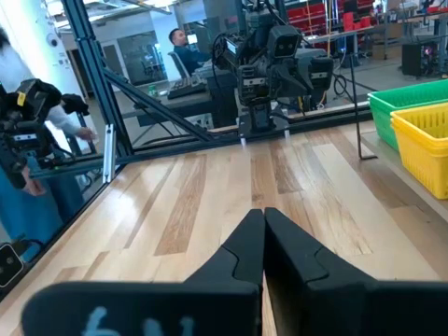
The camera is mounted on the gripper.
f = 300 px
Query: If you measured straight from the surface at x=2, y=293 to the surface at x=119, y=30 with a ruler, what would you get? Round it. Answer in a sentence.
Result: Going straight from the surface at x=2, y=293 to the surface at x=119, y=30 covers 297 cm.
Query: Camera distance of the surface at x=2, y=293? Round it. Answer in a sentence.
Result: In this image, the depth of the surface at x=2, y=293 is roughly 41 cm.
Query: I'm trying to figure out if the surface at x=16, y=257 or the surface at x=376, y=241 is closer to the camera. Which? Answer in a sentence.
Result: Between the surface at x=16, y=257 and the surface at x=376, y=241, the one closer to the camera is the surface at x=376, y=241.
